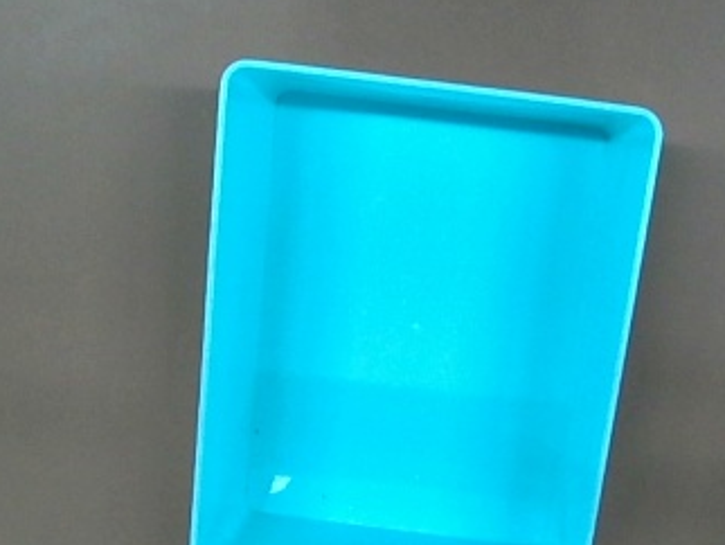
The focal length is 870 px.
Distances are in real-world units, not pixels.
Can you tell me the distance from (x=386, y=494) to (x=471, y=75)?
293 millimetres

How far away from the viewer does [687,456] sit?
586 millimetres

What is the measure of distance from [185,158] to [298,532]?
0.867 feet

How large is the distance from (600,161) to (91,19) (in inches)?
13.50

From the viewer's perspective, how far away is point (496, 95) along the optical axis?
0.476 m

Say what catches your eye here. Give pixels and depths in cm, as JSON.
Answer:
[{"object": "cyan bin", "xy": [221, 336], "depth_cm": 52.7}]

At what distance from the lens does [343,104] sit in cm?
57.2

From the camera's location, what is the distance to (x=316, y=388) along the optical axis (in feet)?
1.983

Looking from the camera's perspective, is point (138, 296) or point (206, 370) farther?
point (138, 296)

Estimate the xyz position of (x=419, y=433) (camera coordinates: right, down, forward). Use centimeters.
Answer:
(4.1, 11.2, 60.2)

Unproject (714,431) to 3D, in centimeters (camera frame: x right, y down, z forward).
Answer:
(24.4, 11.0, 58.1)

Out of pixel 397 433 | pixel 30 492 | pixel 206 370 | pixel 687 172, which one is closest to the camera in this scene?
pixel 206 370

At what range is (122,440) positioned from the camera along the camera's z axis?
24.82 inches

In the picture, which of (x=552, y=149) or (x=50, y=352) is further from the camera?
(x=50, y=352)

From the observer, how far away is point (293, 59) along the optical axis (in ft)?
1.890

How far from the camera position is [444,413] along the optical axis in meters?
0.597

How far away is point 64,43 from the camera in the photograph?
591mm

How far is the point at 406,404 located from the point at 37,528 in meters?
0.291
